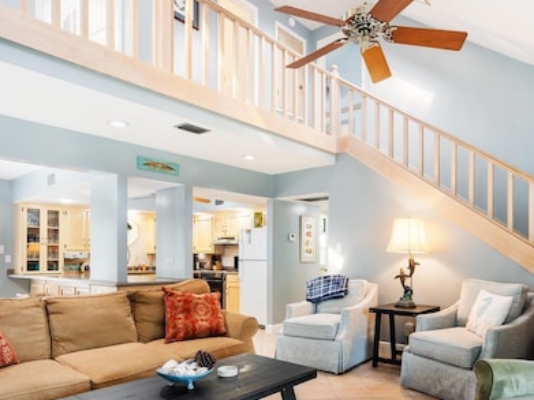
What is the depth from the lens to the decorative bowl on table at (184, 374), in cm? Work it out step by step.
Edge pixels: (156, 372), (213, 367)
Real size across the line of sight ≈ 29.0 cm
Size in the image = √((213 - 156)² + (372 - 367)²) = 57 px
Focal length ≈ 400 px
Distance = focal length · real size / size in the image = 400 · 29.0 / 57 = 203.5 cm
